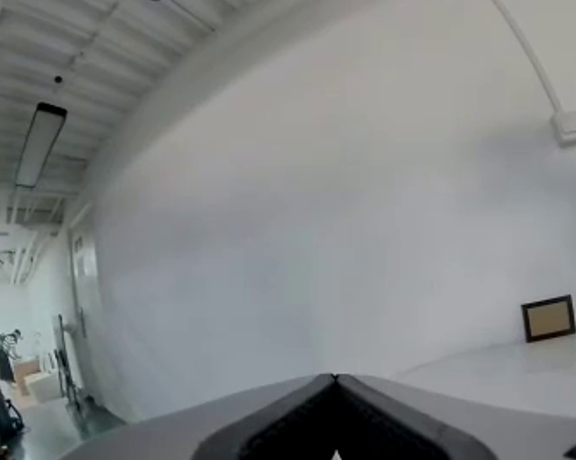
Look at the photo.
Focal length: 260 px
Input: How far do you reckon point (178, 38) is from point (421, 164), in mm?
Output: 1611mm
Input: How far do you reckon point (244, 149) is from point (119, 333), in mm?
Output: 1813mm
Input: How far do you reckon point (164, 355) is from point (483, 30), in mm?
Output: 2208mm
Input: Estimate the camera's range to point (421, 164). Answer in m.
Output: 0.722m
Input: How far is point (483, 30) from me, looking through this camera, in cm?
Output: 60.5cm
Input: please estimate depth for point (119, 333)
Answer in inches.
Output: 74.6in
